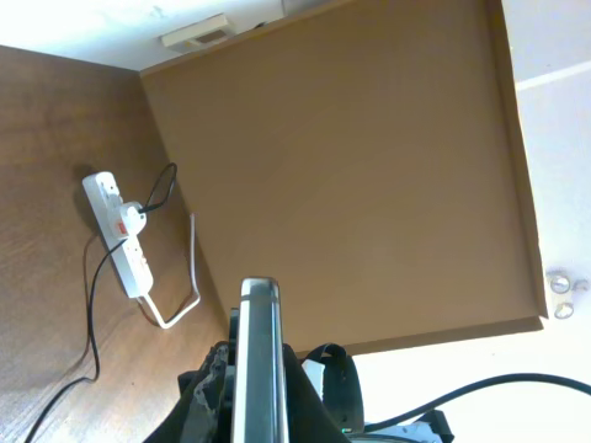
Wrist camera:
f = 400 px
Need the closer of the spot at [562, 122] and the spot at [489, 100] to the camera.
the spot at [489, 100]
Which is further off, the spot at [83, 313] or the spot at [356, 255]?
the spot at [356, 255]
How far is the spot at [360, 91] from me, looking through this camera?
0.912m
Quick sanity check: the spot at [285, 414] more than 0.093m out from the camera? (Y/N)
N
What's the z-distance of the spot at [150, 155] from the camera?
0.854m
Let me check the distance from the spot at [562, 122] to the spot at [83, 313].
2.871m
